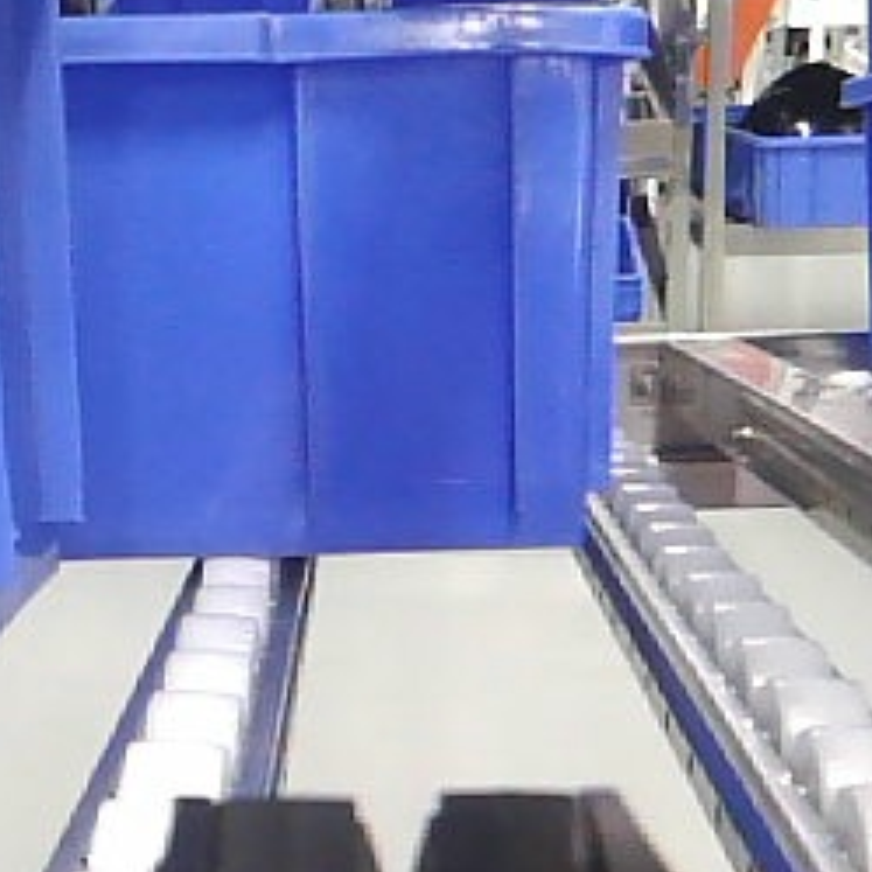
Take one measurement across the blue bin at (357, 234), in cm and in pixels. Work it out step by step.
Real size ≈ 16.9 cm
Edges: (355, 14), (362, 546)
Size in the image = √((362 - 355)² + (546 - 14)²) = 532 px
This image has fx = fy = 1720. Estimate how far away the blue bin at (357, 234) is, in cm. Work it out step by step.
Distance from the camera = focal length · real size / size in the image = 1720 · 16.9 / 532 = 54.6 cm
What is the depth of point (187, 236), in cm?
54.0
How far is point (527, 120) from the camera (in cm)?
53.2
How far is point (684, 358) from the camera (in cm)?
94.3
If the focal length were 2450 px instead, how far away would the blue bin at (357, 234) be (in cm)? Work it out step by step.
Distance from the camera = focal length · real size / size in the image = 2450 · 16.9 / 532 = 77.8 cm
